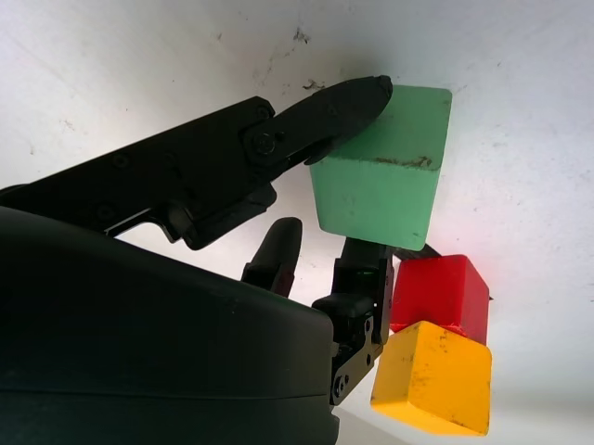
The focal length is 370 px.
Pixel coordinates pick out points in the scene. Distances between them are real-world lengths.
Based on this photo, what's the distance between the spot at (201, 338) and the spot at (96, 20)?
My estimate is 190 millimeters.
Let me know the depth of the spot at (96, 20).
Estimated at 181 millimeters.
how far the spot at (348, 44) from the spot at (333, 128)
Approximately 65 millimeters.
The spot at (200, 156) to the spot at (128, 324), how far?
41 millimeters or so.
